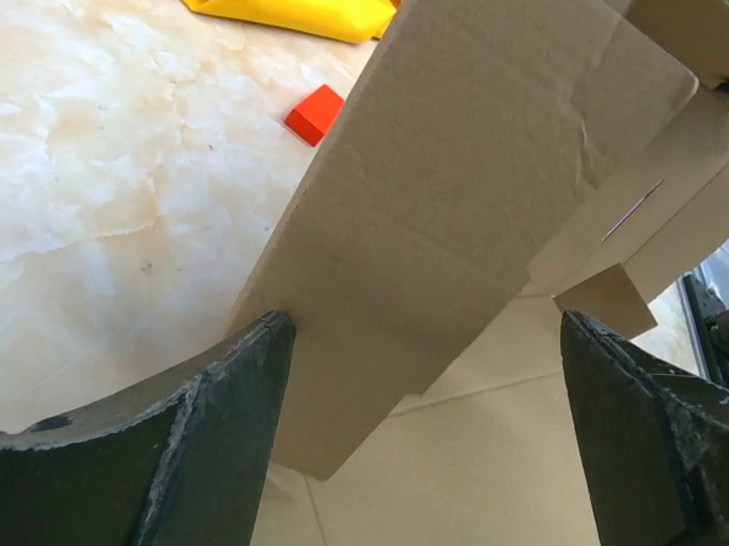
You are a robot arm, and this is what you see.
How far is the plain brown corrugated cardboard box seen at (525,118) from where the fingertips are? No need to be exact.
6 centimeters
